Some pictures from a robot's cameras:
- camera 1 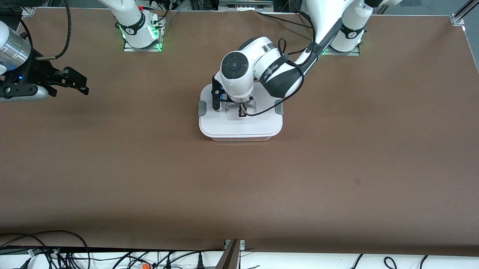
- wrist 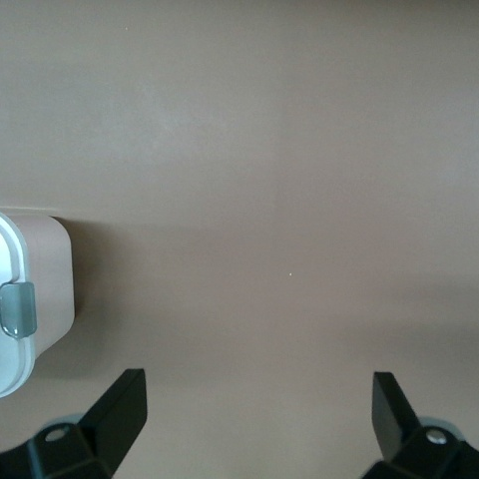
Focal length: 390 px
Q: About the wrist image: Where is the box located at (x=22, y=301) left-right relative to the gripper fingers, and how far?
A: Left by 0.29 m.
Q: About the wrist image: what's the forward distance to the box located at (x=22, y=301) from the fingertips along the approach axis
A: Around 0.27 m.
